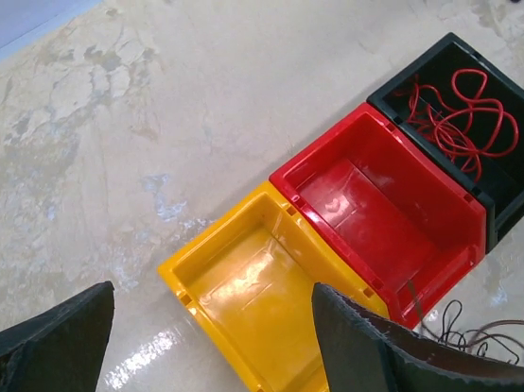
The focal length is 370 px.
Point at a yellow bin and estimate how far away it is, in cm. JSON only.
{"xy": [246, 276], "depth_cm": 36.5}
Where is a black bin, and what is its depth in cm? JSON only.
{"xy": [502, 186], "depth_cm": 39.2}
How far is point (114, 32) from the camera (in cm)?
45.0
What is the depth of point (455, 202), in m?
0.314
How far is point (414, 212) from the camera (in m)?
0.367
